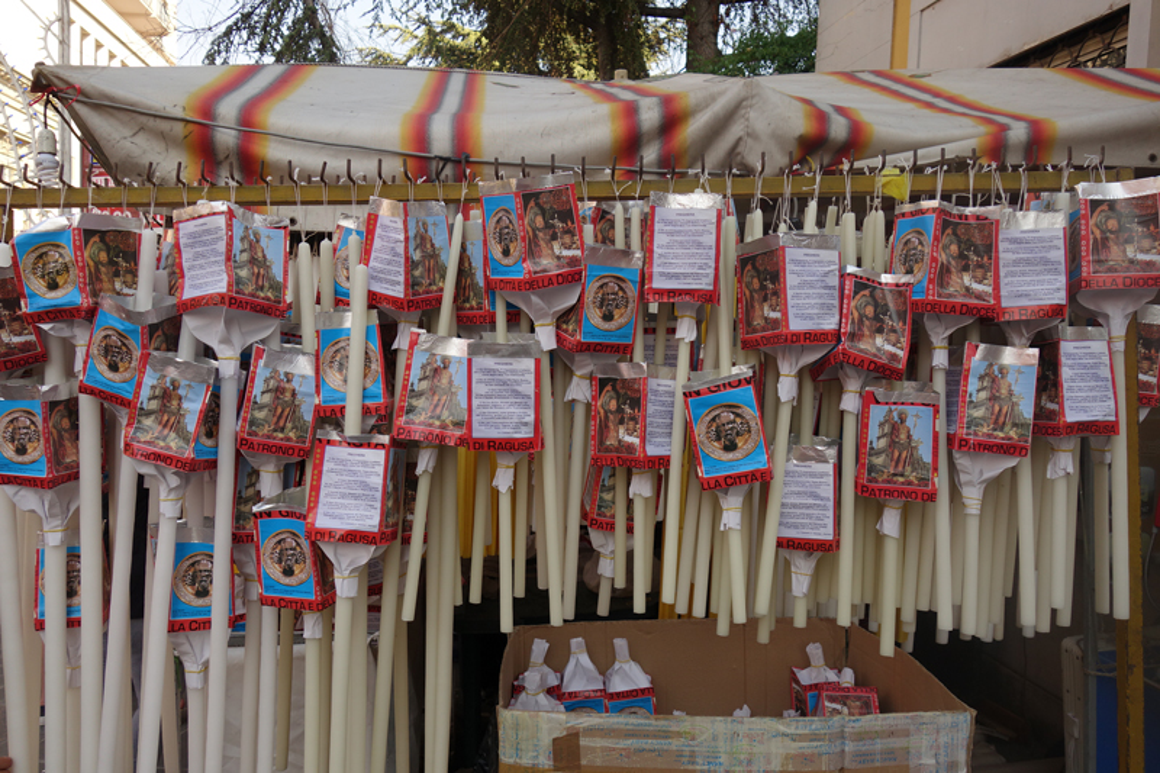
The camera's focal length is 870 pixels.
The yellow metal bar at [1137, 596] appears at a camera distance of 129.9 centimeters.
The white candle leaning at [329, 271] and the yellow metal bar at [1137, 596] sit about 127.1 centimeters from each other.
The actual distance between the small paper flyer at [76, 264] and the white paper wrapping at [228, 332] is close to 22.2 centimeters.
